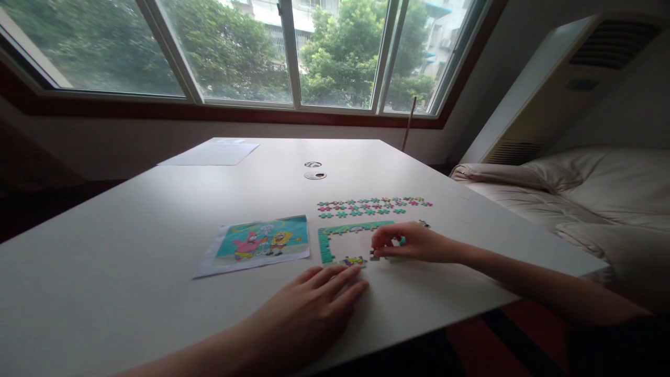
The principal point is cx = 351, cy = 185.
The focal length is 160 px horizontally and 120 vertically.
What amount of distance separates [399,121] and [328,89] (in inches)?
328.48

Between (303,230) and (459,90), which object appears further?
(459,90)

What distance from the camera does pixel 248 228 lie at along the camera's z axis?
29.3cm

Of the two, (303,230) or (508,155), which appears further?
(508,155)

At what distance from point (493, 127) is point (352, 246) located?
197.2 centimetres

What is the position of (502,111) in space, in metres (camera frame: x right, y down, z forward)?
(1.321, -0.857, 1.409)

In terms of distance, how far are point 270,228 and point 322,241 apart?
104mm

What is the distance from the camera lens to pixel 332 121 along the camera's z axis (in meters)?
1.571

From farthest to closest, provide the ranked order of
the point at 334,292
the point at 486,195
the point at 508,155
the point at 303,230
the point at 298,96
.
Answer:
the point at 508,155 > the point at 298,96 > the point at 486,195 > the point at 303,230 > the point at 334,292

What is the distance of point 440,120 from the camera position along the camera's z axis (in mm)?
1817

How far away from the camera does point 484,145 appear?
1.557 meters

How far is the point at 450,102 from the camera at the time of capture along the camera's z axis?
1.712 meters

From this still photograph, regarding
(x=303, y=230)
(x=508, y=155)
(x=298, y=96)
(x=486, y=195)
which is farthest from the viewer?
(x=508, y=155)

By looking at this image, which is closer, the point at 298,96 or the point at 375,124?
the point at 298,96

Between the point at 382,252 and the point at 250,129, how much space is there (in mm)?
1849

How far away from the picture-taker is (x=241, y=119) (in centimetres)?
148.5

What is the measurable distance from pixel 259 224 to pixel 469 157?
2088mm

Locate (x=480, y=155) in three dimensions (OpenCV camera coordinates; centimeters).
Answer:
(126.8, -38.9, 159.1)

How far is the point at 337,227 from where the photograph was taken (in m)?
0.304

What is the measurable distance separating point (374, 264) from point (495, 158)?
1977 mm

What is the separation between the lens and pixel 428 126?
1.813m

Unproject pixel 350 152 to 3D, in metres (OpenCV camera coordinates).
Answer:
(-0.008, -0.233, 0.858)

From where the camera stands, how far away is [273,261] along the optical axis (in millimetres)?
237
